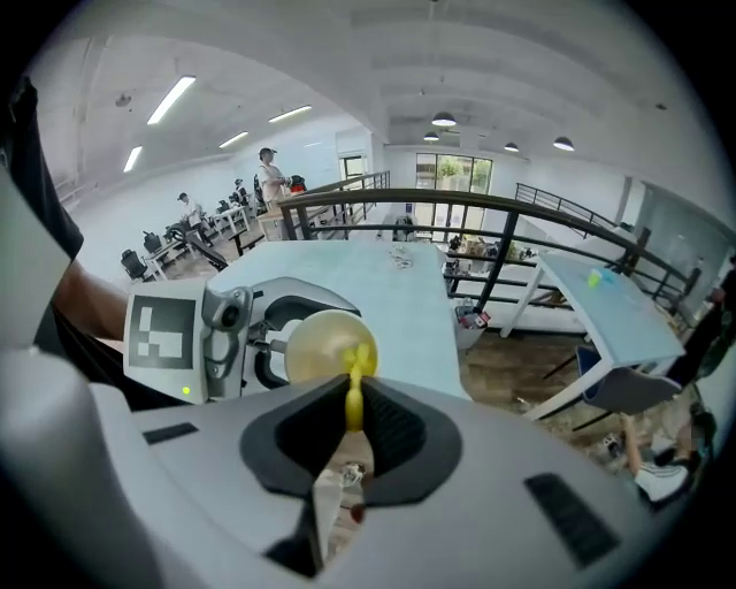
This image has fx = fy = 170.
(1) What distance is there between the spot at [229, 154] and the spot at [303, 146]? Measure in feet. No need to be exact. Don't use digits.
Solution: Ten feet.
(2) Please report the distance between the lens and the spot at [488, 338]. Measure in feet. No need to be exact. Don't use digits.
Solution: Four feet.
(3) Please report the distance between the lens and the spot at [303, 146]. Measure in feet. No need to be exact. Don't use digits.
Solution: Fourteen feet.
(4) Q: distance between the spot at [396, 139] and the spot at [277, 312]? Measure in feet. No need to be exact. Don't use digits.
Solution: Twenty-five feet.
